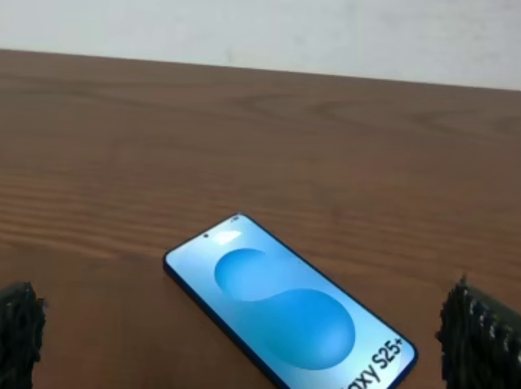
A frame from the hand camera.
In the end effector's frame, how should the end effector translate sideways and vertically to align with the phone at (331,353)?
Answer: Move the gripper 4.8 centimetres right and 14.8 centimetres down.
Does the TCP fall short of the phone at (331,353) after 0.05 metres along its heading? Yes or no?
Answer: Yes.
